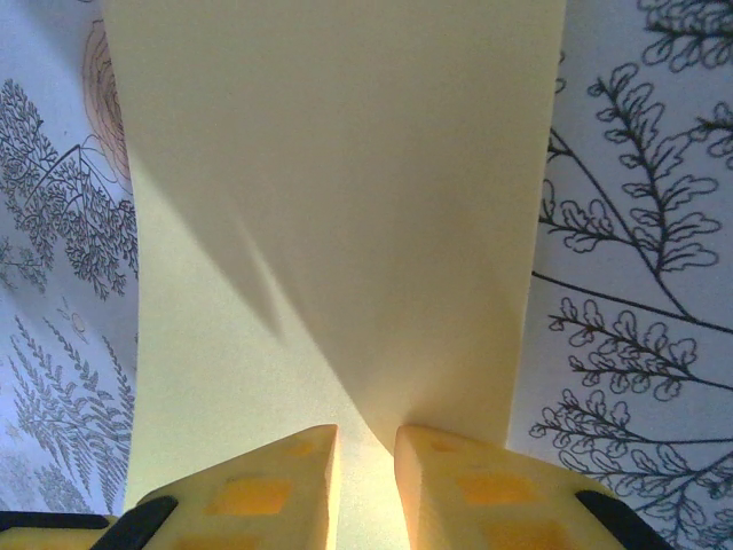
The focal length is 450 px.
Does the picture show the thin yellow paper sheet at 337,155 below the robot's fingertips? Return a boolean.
false
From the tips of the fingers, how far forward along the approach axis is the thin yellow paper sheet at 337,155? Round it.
about 1 cm
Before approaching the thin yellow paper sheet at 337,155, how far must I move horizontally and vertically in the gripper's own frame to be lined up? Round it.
1 cm left, 6 cm up
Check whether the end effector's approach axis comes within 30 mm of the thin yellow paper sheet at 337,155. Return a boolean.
false
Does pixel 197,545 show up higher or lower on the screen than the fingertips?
lower
